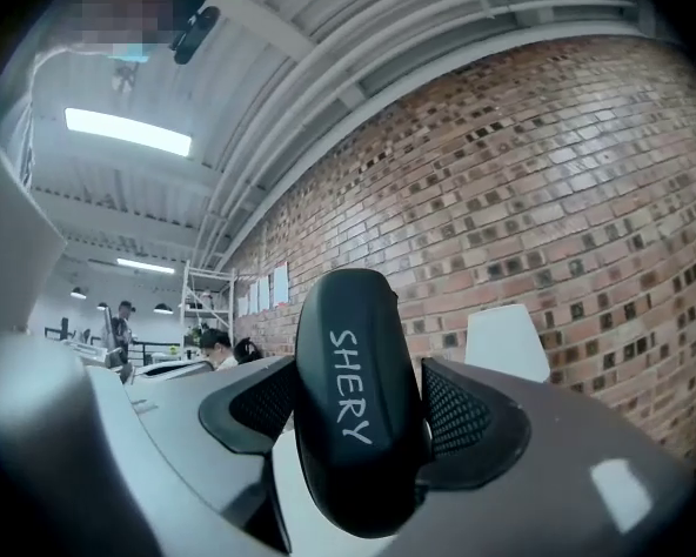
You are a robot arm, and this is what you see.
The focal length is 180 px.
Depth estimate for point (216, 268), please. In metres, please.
3.352 metres

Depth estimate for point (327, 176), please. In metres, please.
1.088 metres

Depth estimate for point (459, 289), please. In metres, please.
0.511 metres

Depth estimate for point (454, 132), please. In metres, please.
0.549 metres

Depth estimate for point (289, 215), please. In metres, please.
1.339 metres

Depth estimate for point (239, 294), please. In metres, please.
1.923 metres

